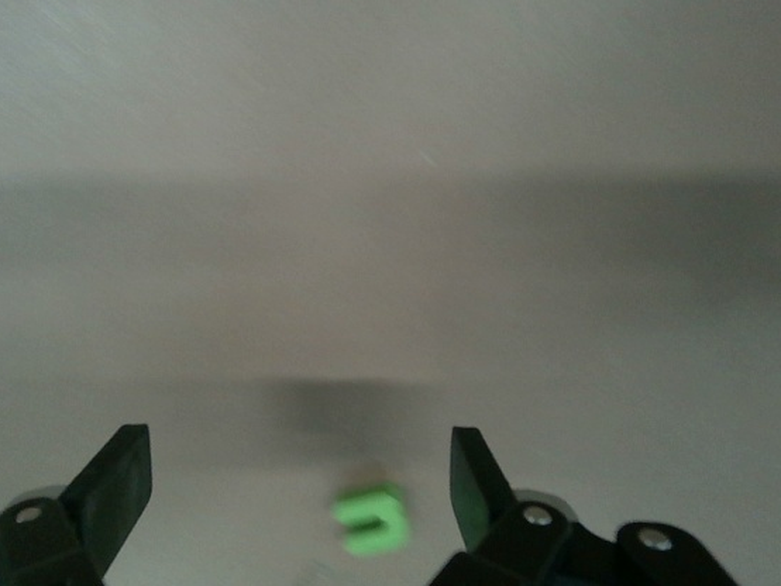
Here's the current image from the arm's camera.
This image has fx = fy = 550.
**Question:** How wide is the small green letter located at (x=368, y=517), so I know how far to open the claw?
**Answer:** 2.6 centimeters

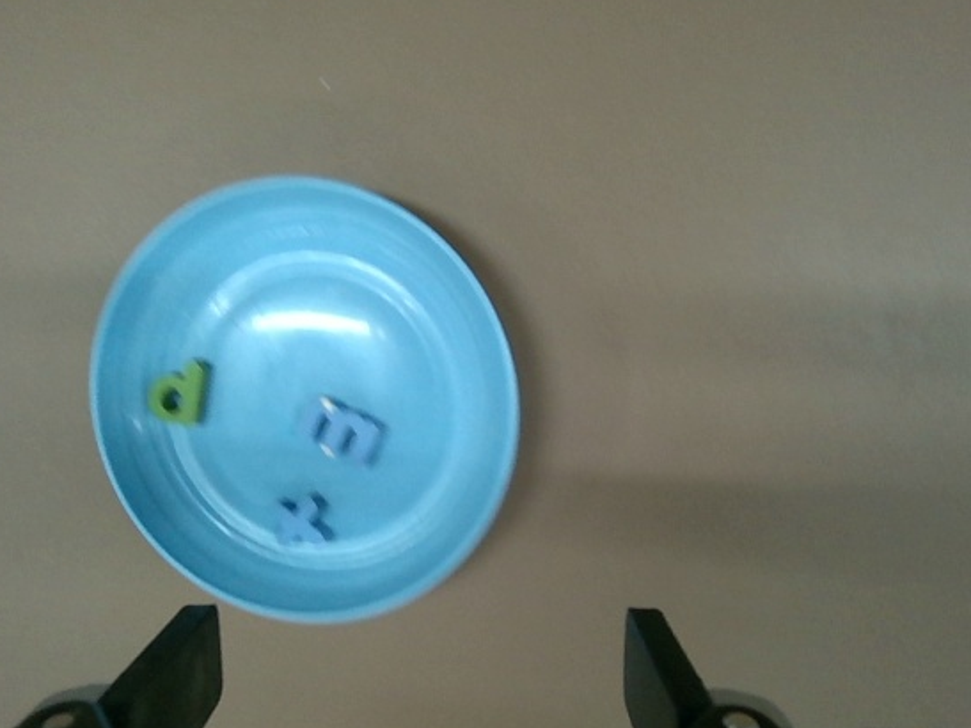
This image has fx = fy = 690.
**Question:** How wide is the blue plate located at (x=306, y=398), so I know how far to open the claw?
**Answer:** 19.9 centimeters

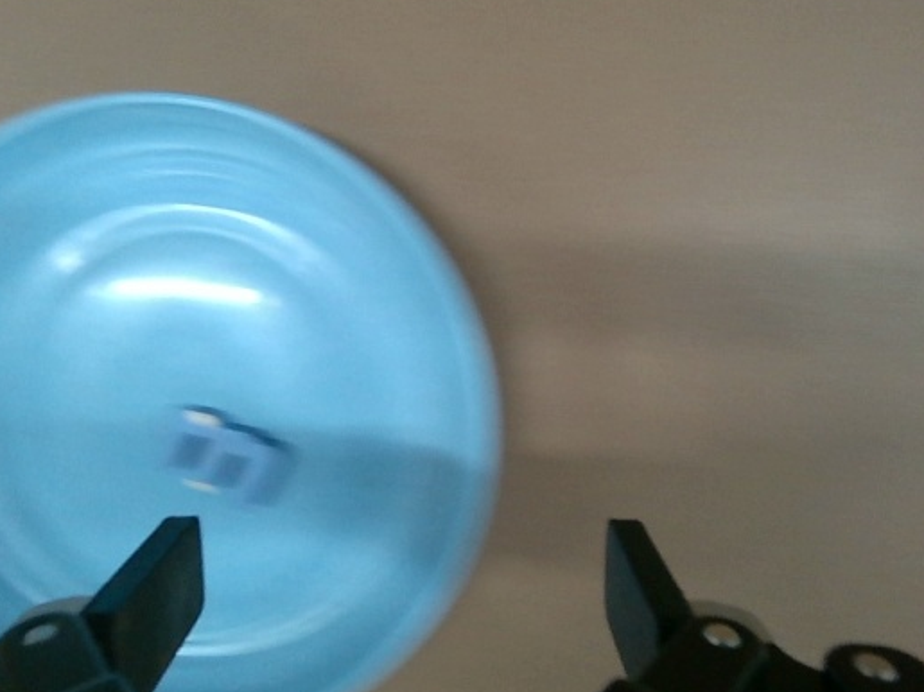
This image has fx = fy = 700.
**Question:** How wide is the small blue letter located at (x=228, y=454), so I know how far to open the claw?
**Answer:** 2.4 centimeters

